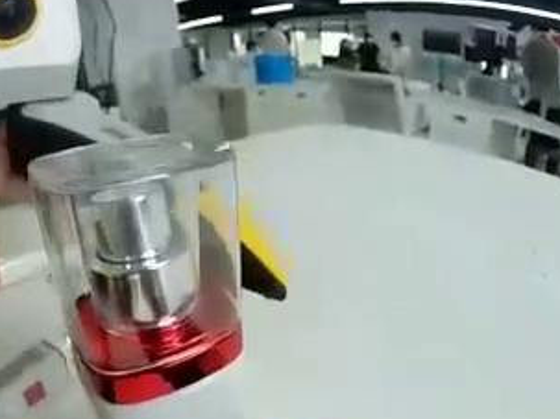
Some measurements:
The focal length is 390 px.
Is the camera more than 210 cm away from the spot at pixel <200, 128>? Yes
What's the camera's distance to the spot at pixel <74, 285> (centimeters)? Maybe 7.0 cm.
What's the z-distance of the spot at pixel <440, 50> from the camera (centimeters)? Somewhere near 483.6 cm.
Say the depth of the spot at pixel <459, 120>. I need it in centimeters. The camera is 210.0 cm from the spot at pixel <459, 120>.
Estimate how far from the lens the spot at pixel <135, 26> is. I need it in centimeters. Approximately 419.0 cm.
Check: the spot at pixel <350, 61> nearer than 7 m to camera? Yes
